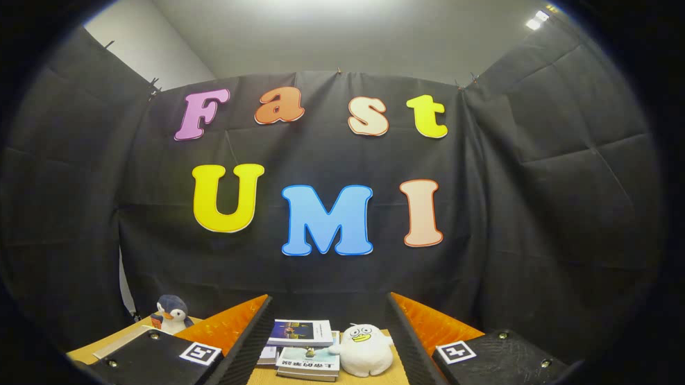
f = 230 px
Comparing how far the black cloth wall at (324, 262) and the white duck toy at (364, 349) are from the camera, the nearer is the white duck toy.
Of the point at (289, 211) and the penguin toy at (171, 314), the one sitting further away is the point at (289, 211).
Seen from the camera, the point at (246, 77) lies at a depth of 104.1 centimetres.
The point at (404, 71) is at a depth of 231.9 centimetres.
A string stretched from the penguin toy at (171, 314) to the black cloth wall at (324, 262) would measure 61.9 centimetres.
Between the point at (332, 240) and the point at (207, 56), the lens is nearest to the point at (332, 240).
The depth of the point at (444, 159) is 95.9 centimetres.
The distance from the camera to the point at (425, 234) comes out to 88.6 centimetres.
